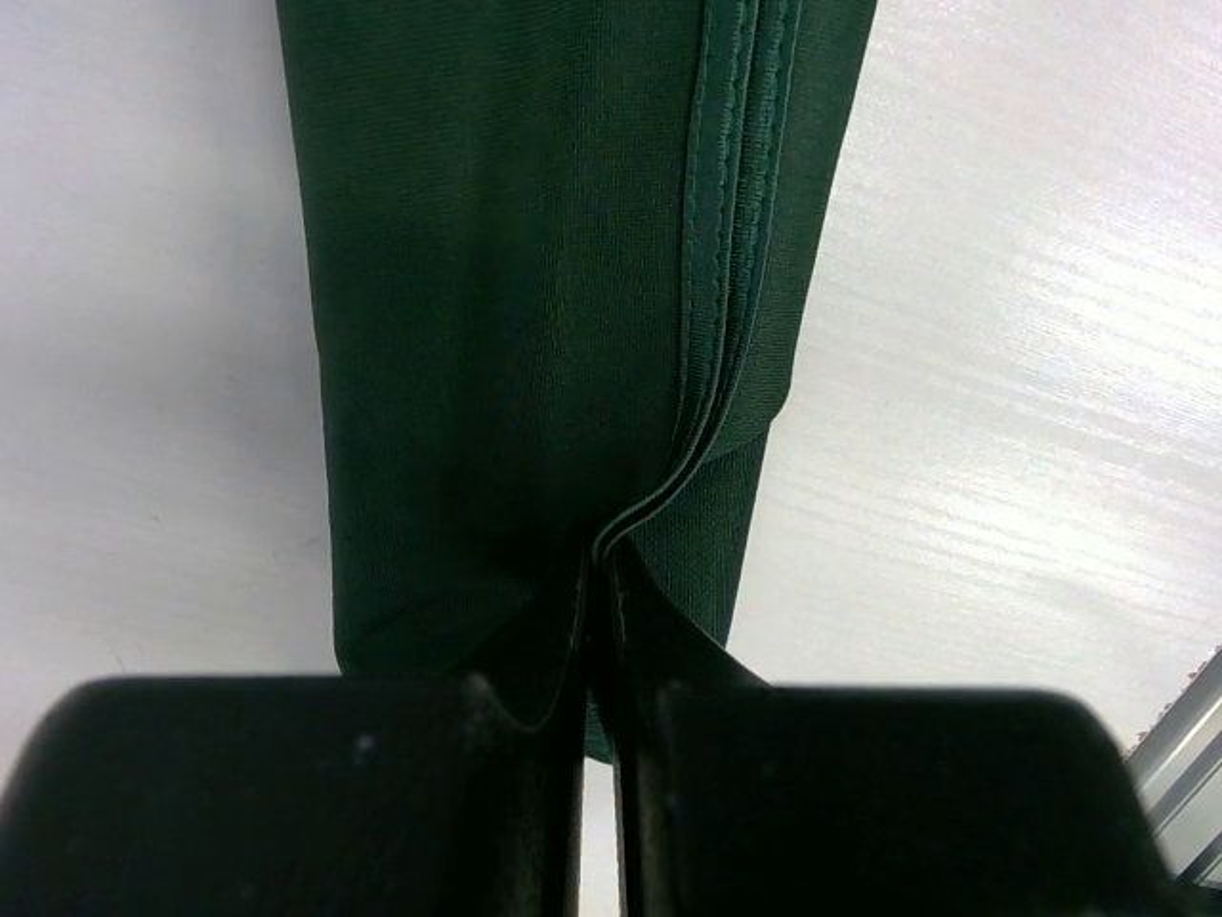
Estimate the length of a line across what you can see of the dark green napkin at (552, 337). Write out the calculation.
Physical span: about 8.3 cm
Endpoints: (317, 337), (795, 337)
Span in pixels = 795 - 317 = 478 px
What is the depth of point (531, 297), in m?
0.12
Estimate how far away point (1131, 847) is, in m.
0.03
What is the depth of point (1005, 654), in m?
0.18
